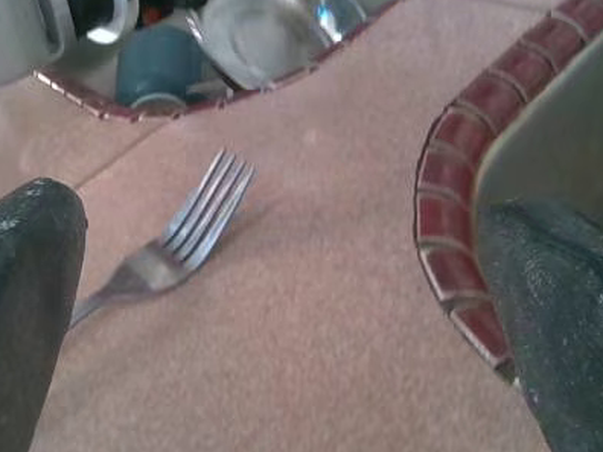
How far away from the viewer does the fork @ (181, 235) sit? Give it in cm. 20.2 cm
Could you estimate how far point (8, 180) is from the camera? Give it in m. 0.263 m
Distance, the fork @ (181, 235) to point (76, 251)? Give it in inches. 4.3 in
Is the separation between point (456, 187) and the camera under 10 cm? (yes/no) no
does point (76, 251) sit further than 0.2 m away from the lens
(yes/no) no
